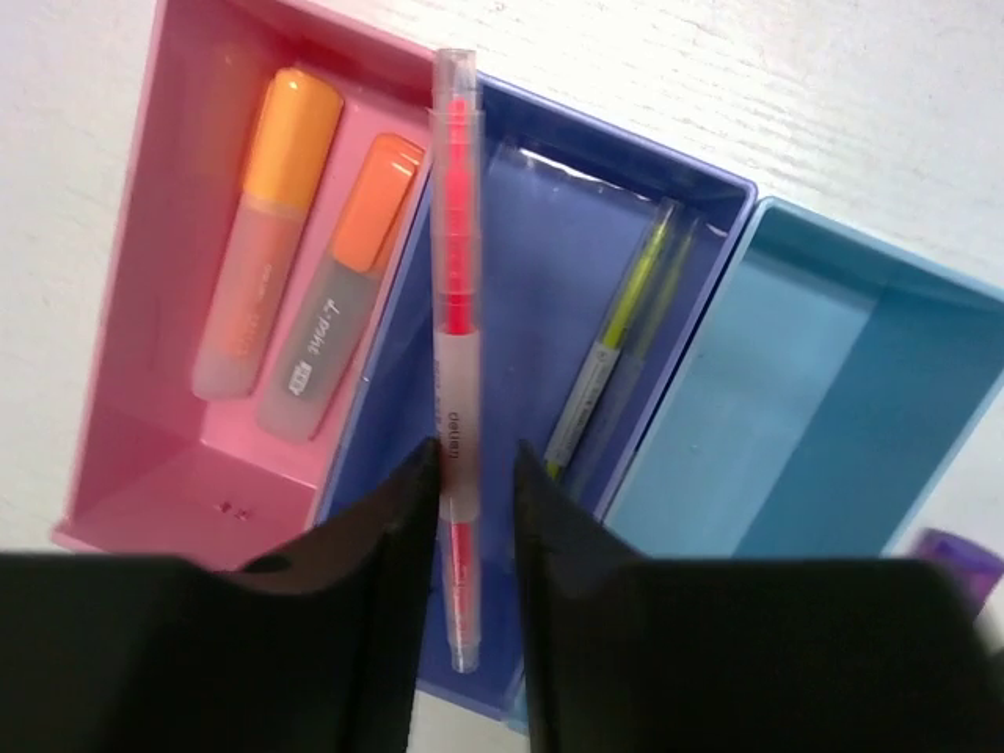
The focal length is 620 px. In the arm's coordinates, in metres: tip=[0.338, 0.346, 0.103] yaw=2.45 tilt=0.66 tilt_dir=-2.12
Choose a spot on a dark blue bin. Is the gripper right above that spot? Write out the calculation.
Dark blue bin: at (573, 187)
Where the gripper would land: (476, 454)
Gap right in the picture ≈ 0.021 m
Gap up in the picture ≈ 0.068 m
Picture right, in the arm's axes = (cos(yaw), sin(yaw)) = (cos(2.45), sin(2.45)) = (-0.770, 0.638)
Picture up, in the arm's axes = (-sin(yaw), cos(yaw)) = (-0.638, -0.770)
Move = gap right · picture right + gap up · picture up = 0.021 · (-0.770, 0.638) + 0.068 · (-0.638, -0.770) = (-0.060, -0.039) m
Target = tip + move = (0.338, 0.346) + (-0.060, -0.039) = (0.278, 0.307) m
Length of the move = √((-0.060)² + (-0.039)²) = 0.072 m
Lined up (within 0.02 m)? 0.072 ≥ 0.02, so no
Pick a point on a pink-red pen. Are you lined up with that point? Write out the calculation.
Pink-red pen: at (455, 94)
Where the gripper would land: (476, 454)
Gap right in the picture ≈ -0.001 m
Gap up in the picture ≈ 0.077 m
Picture right, in the arm's axes = (cos(yaw), sin(yaw)) = (cos(2.45), sin(2.45)) = (-0.770, 0.638)
Picture up, in the arm's axes = (-sin(yaw), cos(yaw)) = (-0.638, -0.770)
Move = gap right · picture right + gap up · picture up = -0.001 · (-0.770, 0.638) + 0.077 · (-0.638, -0.770) = (-0.048, -0.060) m
Target = tip + move = (0.338, 0.346) + (-0.048, -0.060) = (0.290, 0.286) m
Length of the move = √((-0.048)² + (-0.060)²) = 0.077 m
Lined up (within 0.02 m)? 0.077 ≥ 0.02, so no
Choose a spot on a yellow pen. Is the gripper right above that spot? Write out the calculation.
Yellow pen: at (601, 360)
Where the gripper would land: (476, 454)
Gap right in the picture ≈ 0.033 m
Gap up in the picture ≈ 0.009 m
Picture right, in the arm's axes = (cos(yaw), sin(yaw)) = (cos(2.45), sin(2.45)) = (-0.770, 0.638)
Picture up, in the arm's axes = (-sin(yaw), cos(yaw)) = (-0.638, -0.770)
Move = gap right · picture right + gap up · picture up = 0.033 · (-0.770, 0.638) + 0.009 · (-0.638, -0.770) = (-0.031, 0.014) m
Target = tip + move = (0.338, 0.346) + (-0.031, 0.014) = (0.307, 0.360) m
Length of the move = √((-0.031)² + 0.014²) = 0.034 m
Lined up (within 0.02 m)? 0.034 ≥ 0.02, so no
